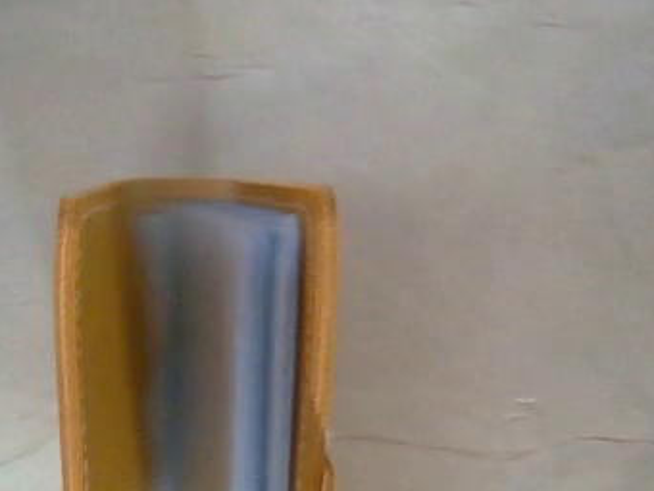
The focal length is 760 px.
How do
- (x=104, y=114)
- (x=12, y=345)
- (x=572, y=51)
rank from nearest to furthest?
(x=572, y=51), (x=104, y=114), (x=12, y=345)

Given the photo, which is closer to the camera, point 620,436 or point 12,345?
point 620,436

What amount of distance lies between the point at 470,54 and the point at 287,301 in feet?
0.199

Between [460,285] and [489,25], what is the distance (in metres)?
0.049

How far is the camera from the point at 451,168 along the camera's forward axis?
0.497 ft

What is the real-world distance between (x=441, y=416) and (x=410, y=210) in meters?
0.043

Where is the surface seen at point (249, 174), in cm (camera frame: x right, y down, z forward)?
(-1.7, -1.6, 17.1)

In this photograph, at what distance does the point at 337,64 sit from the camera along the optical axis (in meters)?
0.160

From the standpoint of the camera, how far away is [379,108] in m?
0.157

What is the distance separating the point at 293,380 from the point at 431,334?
3.1 cm

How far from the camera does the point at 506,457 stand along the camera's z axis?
15.1 centimetres

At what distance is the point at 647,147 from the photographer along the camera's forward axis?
13.7cm

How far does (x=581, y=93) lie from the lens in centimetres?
14.0

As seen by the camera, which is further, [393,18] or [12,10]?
[12,10]

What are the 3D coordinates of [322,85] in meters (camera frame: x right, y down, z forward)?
(-0.001, -0.033, 0.162)

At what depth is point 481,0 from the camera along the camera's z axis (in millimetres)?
147

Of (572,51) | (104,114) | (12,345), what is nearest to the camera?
(572,51)

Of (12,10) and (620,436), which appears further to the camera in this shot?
(12,10)

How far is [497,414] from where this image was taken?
0.151 metres

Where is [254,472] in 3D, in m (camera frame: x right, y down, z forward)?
(-0.016, 0.050, 0.162)

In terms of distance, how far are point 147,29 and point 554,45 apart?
3.61 inches

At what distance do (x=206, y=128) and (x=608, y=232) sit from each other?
0.089m

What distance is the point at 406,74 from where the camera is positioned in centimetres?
15.4
